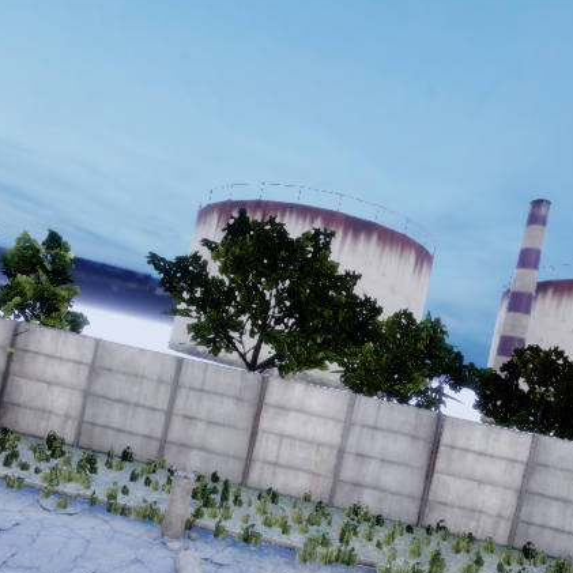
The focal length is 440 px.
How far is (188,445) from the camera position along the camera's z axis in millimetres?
13774

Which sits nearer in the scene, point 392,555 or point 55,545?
point 55,545

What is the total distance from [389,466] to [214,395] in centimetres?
617

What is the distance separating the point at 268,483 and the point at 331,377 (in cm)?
6405

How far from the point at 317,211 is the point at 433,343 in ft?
204

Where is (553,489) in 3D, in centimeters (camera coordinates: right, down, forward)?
(849, 653, 1331)

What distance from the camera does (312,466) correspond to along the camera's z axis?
1360cm

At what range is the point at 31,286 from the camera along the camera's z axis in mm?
15620

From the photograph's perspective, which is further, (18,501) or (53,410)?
(53,410)

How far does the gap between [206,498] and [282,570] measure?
3.37 meters

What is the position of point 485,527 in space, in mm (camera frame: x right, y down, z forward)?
(6341, 7748, 13136)

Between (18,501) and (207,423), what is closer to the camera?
(18,501)

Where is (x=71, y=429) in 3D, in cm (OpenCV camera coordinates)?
(-725, 488, 1399)

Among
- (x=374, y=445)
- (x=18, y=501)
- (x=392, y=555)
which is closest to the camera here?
(x=18, y=501)

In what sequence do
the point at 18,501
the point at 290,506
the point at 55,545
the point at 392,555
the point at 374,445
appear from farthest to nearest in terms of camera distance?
the point at 374,445, the point at 290,506, the point at 392,555, the point at 18,501, the point at 55,545

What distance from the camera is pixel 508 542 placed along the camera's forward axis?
42.8ft

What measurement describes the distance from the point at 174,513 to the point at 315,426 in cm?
591

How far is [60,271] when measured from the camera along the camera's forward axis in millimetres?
16246

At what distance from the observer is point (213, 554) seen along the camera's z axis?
8.72 metres

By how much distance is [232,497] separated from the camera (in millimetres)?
12364

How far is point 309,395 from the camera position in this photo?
1398 centimetres

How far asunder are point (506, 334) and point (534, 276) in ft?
34.2

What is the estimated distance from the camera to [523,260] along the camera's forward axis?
75147mm
